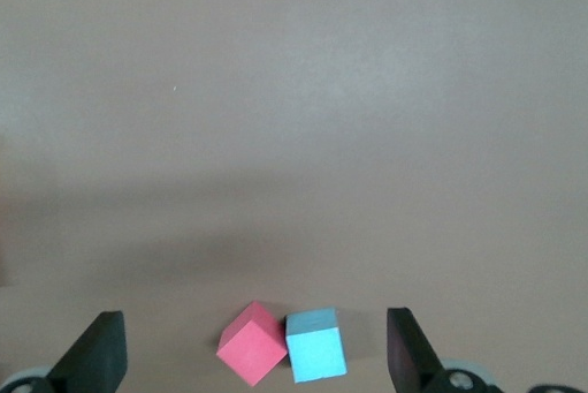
vertical aim offset for the crimson block @ (252, 347), gripper frame:
206 millimetres down
the stray blue block @ (313, 332) gripper-relative location:
45 millimetres right, then 192 millimetres down, then 338 millimetres forward
the crimson block @ (252, 347) side-to-side offset:
26 millimetres left
the crimson block @ (252, 347) distance along gripper axis:
332 millimetres
